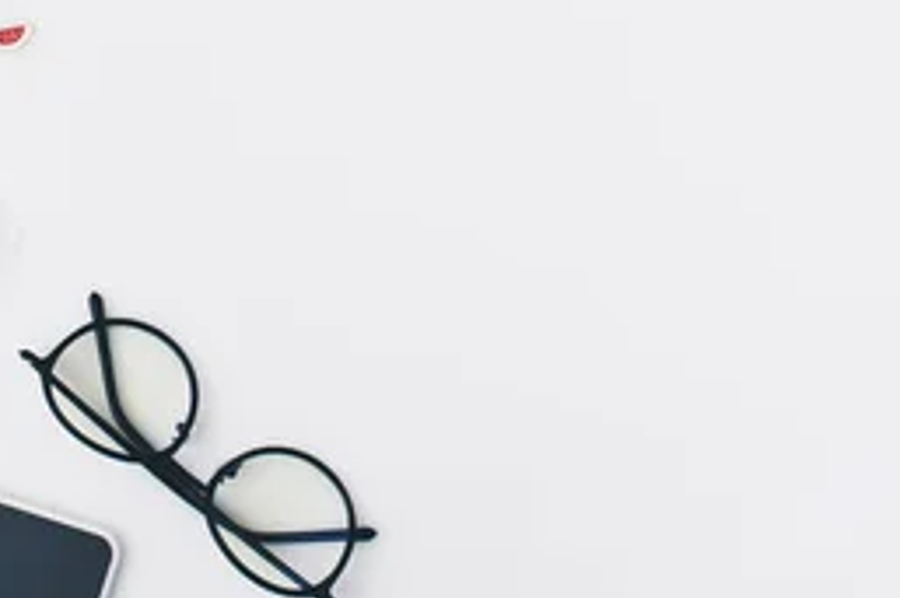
The real-world length of the black eyeglasses comes to approximately 13.2 cm.
Along the camera's viewing axis, the black eyeglasses is 86.2 cm out.
